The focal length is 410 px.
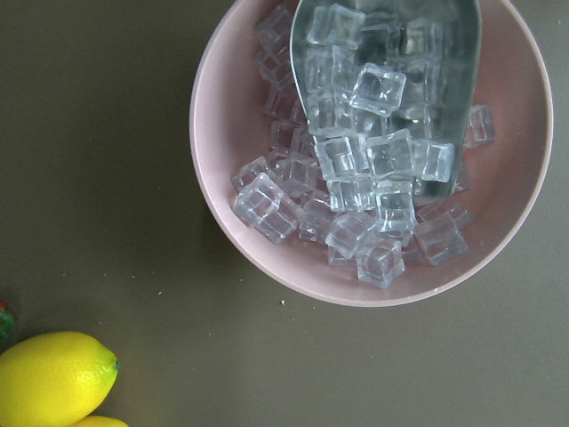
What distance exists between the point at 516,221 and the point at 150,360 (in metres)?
0.287

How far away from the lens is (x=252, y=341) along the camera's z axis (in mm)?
336

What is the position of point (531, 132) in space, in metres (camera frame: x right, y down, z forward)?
(0.144, -0.046, 0.241)

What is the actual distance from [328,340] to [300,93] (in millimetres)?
201

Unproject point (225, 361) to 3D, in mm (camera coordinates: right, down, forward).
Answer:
(-49, 122, 337)

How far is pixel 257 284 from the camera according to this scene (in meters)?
0.333

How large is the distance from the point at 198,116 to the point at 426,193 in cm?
14.2

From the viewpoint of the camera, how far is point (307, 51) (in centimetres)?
23.6

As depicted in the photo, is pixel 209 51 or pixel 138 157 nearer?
pixel 209 51

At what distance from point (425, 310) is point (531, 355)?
0.096 m

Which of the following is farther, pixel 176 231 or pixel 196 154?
pixel 176 231

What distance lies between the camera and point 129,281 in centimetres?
33.2

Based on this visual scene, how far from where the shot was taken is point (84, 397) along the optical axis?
0.287 m

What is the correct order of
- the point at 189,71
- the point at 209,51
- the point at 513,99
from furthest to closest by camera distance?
the point at 189,71 > the point at 513,99 > the point at 209,51

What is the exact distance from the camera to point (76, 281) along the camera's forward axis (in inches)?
13.07

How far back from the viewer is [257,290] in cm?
33.3

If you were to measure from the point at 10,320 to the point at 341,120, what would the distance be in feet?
0.971

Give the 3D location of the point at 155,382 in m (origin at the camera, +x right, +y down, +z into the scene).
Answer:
(-0.107, 0.140, 0.338)

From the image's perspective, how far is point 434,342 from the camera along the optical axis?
337mm

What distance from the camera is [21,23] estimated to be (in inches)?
12.57

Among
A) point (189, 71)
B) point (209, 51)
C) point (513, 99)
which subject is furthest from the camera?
point (189, 71)

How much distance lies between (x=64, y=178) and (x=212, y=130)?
155 millimetres

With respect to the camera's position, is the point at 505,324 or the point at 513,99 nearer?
the point at 513,99
